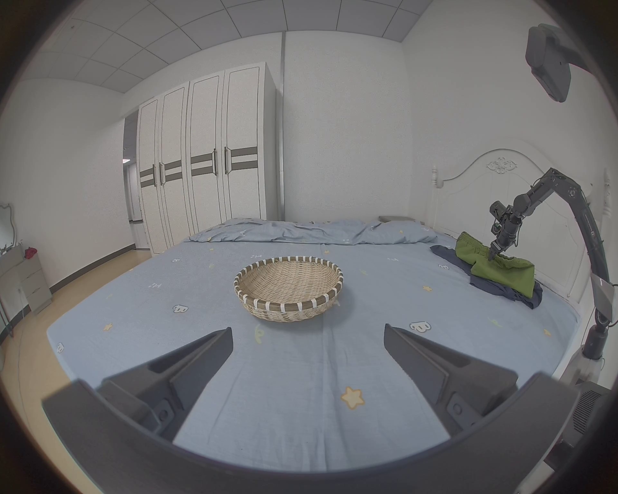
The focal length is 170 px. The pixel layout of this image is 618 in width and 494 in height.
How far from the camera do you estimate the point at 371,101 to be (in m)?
1.482

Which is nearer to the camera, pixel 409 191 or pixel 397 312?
pixel 397 312

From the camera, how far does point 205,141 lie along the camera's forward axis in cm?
120.6

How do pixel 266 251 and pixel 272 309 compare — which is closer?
pixel 272 309

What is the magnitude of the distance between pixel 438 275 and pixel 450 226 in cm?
90.5

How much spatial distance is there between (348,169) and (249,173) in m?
1.075

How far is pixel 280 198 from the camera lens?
6.123 ft

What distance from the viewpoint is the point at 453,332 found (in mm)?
283

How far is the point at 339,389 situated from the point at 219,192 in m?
1.608

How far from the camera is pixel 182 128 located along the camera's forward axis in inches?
45.09

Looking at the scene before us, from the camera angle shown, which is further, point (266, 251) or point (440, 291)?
point (266, 251)

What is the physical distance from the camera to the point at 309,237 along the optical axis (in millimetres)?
941

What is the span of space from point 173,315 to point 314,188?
1769 mm

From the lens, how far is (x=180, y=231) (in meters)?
1.492

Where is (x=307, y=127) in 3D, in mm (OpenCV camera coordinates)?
(-22, -1336, 1622)

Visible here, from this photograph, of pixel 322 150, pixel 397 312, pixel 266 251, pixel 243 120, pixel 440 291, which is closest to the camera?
pixel 397 312

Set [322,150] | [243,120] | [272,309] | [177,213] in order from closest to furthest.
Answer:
[272,309]
[243,120]
[177,213]
[322,150]

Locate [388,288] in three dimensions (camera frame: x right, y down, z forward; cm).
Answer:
(24.6, 12.9, 48.2)

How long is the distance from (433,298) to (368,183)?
1678 mm

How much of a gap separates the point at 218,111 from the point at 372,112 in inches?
64.07

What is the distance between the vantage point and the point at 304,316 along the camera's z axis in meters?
0.318

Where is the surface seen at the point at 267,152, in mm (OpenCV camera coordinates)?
(-375, -857, 1379)

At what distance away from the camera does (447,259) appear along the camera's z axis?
66.8cm
